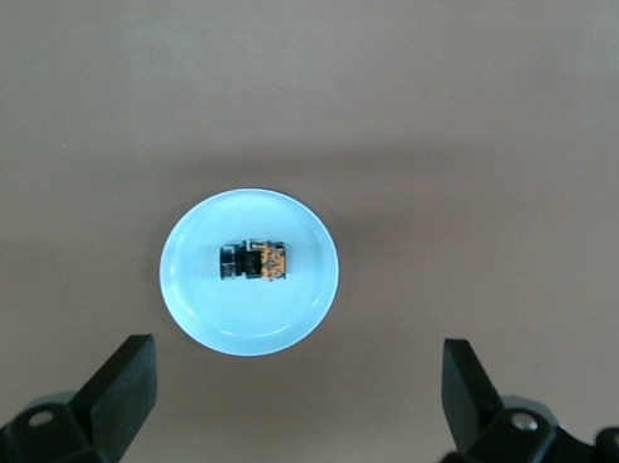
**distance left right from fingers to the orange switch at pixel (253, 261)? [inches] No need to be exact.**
left by 3 in

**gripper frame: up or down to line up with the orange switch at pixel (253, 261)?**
down

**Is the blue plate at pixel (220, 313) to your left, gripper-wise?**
yes

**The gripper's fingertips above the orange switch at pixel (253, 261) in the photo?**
no

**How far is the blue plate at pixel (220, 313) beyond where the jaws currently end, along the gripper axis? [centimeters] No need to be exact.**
about 36 cm

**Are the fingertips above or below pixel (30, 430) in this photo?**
above

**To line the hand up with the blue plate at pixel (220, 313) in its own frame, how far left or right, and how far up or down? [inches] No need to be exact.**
left by 4 in; down by 5 in

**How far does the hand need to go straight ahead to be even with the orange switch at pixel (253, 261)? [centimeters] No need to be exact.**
about 33 cm

